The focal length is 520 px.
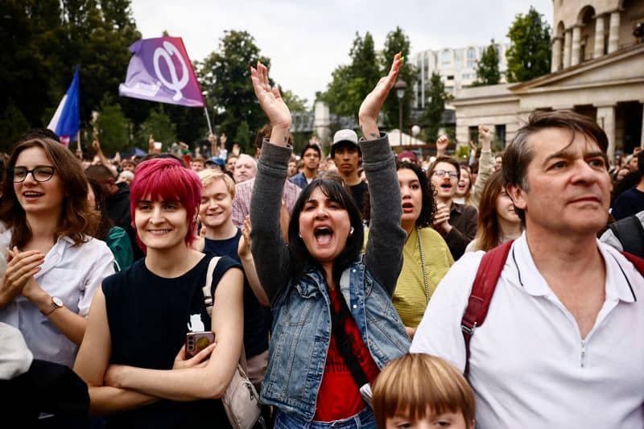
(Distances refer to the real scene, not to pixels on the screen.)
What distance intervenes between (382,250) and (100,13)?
156ft

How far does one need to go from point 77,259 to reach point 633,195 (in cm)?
440

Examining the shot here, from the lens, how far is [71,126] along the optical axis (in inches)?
488

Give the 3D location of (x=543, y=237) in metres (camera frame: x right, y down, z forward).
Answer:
(0.86, 0.09, 2.02)

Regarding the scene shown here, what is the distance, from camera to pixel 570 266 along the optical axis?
1997mm

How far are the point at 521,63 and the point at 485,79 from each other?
7.17 meters

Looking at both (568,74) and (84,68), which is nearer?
(568,74)

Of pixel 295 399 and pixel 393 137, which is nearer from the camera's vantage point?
pixel 295 399

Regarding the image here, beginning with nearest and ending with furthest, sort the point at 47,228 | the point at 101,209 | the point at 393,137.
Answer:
the point at 47,228 → the point at 101,209 → the point at 393,137

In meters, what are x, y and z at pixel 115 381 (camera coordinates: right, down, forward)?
(-0.93, 0.75, 2.35)

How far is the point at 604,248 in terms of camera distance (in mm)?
2047

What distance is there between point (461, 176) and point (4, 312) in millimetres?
5348

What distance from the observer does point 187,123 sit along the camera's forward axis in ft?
160

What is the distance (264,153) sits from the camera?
266cm

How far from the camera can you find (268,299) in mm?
2787

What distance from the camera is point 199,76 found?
57.4 metres

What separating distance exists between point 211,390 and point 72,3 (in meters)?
48.3

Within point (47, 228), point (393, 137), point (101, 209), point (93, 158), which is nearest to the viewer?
point (47, 228)

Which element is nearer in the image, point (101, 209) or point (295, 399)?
point (295, 399)

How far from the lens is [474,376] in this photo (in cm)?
200

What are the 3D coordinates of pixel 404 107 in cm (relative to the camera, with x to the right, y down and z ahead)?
(811, -1052, 5128)

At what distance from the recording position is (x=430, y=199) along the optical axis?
396cm

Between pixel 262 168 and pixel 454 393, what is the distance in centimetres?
140
